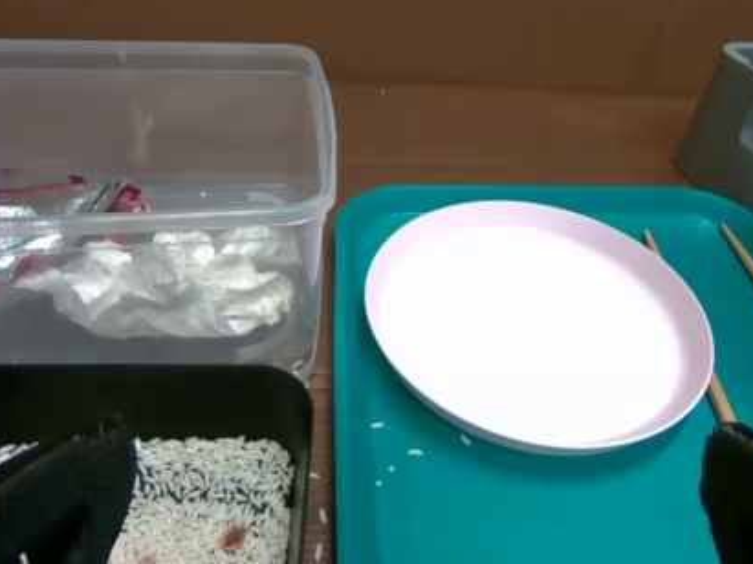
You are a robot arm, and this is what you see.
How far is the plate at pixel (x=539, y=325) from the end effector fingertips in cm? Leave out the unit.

24.8

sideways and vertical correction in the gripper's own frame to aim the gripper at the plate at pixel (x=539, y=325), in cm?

right: 6.6 / down: 11.9

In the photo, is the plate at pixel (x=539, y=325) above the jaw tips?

yes

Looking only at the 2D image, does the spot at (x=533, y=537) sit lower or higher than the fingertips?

lower

